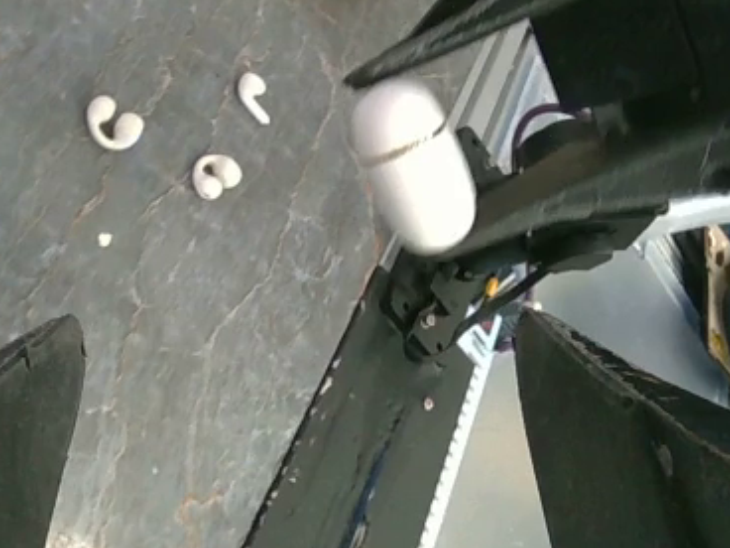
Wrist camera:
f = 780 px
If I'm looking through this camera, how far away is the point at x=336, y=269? 48.2 cm
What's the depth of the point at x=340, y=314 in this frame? 47.7 cm
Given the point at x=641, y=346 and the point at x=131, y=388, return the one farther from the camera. the point at x=641, y=346
